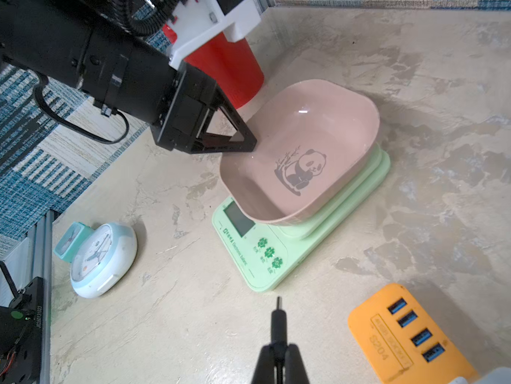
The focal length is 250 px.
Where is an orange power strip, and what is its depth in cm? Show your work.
Position in the image: (416, 359)
Edges: (376, 374), (438, 326)
Size in pixels = sqrt((438 - 376)**2 + (374 - 326)**2) = 78 px
Actual size ~ 4.9 cm
Distance from the camera = focal length * actual size / size in pixels = 250 * 4.9 / 78 = 15.7 cm
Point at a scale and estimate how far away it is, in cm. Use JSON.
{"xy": [268, 249], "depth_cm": 26.8}
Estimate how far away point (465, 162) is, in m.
0.233
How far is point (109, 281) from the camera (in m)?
0.351
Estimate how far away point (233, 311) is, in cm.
26.4
